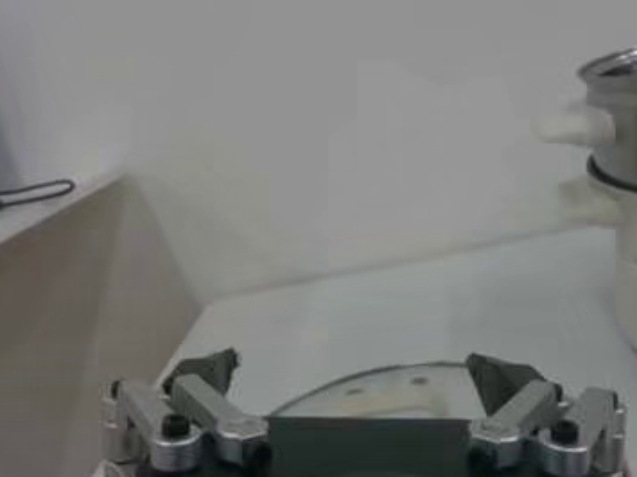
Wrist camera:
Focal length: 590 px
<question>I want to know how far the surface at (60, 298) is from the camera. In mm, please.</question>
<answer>Approx. 842mm</answer>
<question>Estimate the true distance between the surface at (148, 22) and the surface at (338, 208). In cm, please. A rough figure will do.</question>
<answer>Approx. 33cm</answer>
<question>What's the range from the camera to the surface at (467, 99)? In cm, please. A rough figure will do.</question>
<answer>Approx. 69cm</answer>
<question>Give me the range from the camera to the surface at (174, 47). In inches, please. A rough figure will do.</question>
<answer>Approx. 28in</answer>
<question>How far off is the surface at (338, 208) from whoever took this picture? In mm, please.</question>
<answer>Approx. 749mm</answer>
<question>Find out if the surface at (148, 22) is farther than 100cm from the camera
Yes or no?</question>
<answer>No</answer>
